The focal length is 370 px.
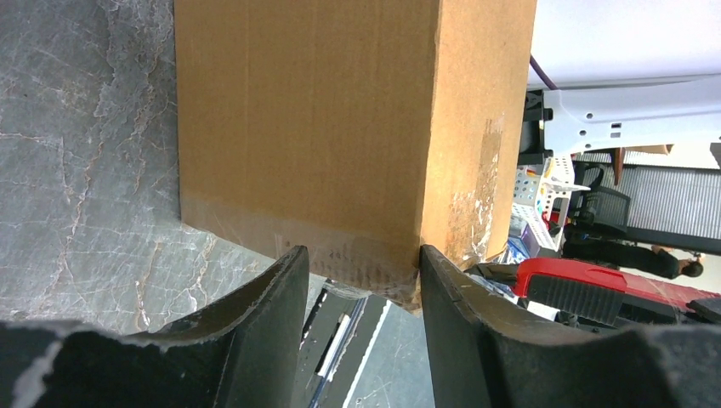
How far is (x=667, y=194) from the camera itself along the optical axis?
146.02 inches

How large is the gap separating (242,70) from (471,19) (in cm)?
11.8

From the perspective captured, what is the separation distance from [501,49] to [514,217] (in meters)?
0.649

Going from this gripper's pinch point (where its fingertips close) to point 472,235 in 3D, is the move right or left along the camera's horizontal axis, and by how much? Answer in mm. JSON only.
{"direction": "right", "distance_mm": 54}

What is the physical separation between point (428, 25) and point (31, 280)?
23.9cm

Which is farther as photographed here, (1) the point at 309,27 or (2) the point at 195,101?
(2) the point at 195,101

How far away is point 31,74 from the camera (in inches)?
7.34

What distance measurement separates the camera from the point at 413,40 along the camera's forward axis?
0.131 metres

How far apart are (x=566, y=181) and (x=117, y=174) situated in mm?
906

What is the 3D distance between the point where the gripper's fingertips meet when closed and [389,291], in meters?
0.021

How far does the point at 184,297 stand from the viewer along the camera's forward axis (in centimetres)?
26.6

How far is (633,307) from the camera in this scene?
156 millimetres

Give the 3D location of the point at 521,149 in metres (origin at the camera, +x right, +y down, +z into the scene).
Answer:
(0.174, -0.063, 0.412)

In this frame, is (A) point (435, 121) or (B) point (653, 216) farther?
(B) point (653, 216)

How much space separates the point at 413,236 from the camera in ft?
0.462

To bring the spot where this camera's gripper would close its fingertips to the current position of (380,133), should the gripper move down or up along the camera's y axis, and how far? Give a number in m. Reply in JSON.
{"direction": "up", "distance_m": 0.047}

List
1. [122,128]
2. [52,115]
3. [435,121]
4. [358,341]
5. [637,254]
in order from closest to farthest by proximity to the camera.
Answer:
[435,121]
[52,115]
[122,128]
[358,341]
[637,254]

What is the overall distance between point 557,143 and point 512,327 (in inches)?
15.25

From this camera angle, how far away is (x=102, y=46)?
0.681 ft

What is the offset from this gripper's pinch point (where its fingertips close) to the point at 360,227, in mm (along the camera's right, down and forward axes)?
(-1, -9, 6)

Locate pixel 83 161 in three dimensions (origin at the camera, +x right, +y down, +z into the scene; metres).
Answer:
(-0.162, -0.025, 0.208)

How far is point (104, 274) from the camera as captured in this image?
0.737ft

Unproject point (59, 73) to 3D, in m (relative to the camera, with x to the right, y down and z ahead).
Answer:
(-0.164, -0.070, 0.195)

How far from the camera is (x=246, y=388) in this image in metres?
0.070

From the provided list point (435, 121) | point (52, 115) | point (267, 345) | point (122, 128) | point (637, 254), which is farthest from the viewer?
point (637, 254)

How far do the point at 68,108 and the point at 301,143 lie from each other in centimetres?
13.8
